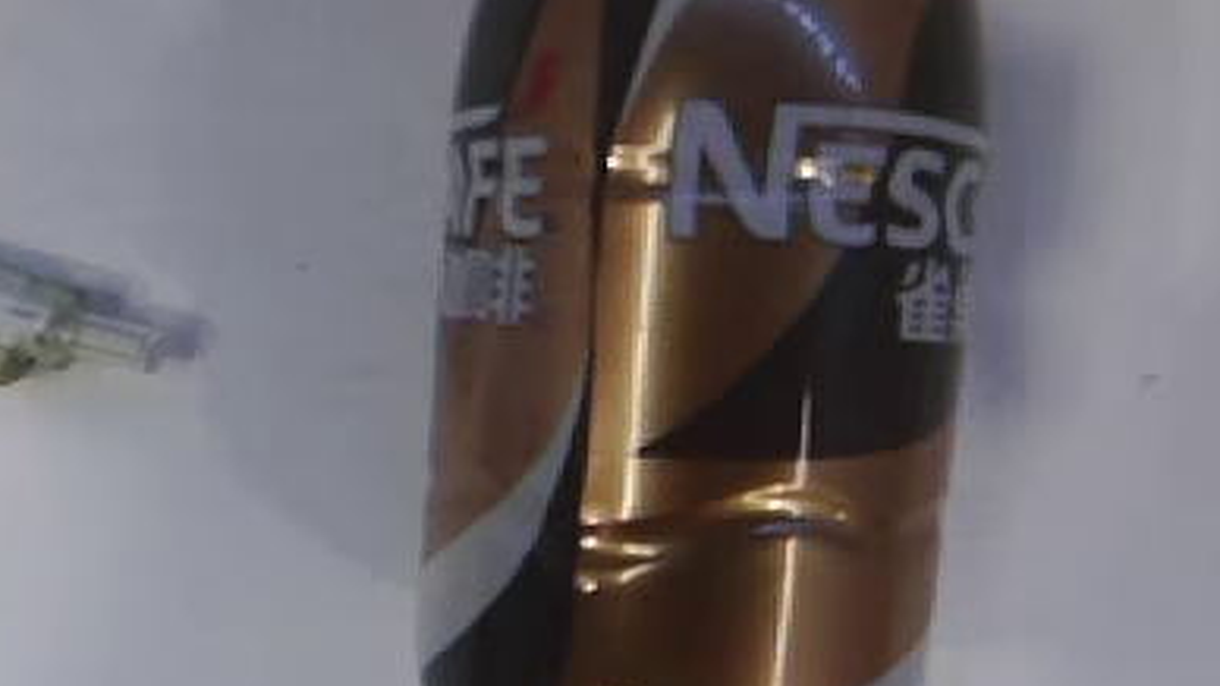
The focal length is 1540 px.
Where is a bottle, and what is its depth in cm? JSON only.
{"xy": [705, 300], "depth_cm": 14.7}
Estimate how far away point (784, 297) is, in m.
0.147
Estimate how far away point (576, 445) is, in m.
0.151
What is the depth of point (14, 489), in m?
0.209
